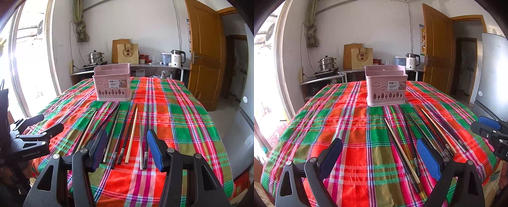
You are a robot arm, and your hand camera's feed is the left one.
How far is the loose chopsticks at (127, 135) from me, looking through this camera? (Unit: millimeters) Its depth is about 232 millimeters.
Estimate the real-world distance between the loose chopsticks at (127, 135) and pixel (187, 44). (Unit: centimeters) ~186.8 centimeters
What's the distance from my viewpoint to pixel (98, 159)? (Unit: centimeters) Somewhere near 7.6 centimeters.
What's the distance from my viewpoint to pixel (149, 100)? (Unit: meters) About 0.379 meters from the camera.
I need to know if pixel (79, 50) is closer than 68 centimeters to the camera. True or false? false
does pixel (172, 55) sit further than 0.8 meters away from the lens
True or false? true
